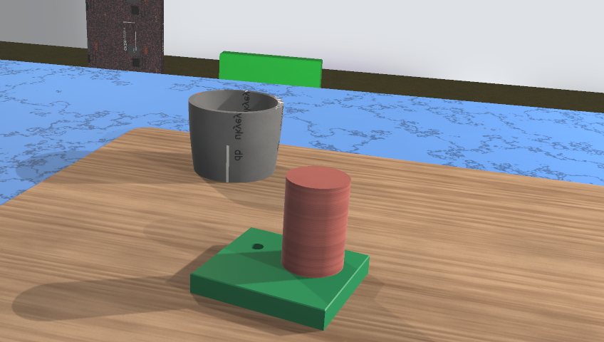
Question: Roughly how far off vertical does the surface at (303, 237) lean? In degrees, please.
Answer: roughly 0°

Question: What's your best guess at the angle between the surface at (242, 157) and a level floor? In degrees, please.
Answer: roughly 84°

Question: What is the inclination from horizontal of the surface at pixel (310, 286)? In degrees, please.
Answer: roughly 0°

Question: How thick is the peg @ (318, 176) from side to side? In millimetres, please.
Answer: roughly 33 mm

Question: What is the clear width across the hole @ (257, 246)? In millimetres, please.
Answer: roughly 7 mm

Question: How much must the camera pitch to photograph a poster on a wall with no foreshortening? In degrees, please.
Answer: roughly 20°

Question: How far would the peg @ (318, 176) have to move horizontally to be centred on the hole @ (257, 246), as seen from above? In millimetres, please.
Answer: roughly 34 mm

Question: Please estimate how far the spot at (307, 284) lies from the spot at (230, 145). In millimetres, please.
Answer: roughly 169 mm

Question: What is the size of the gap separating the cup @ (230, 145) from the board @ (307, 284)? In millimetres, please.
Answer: roughly 97 mm

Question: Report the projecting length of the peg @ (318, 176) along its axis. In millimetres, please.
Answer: roughly 48 mm

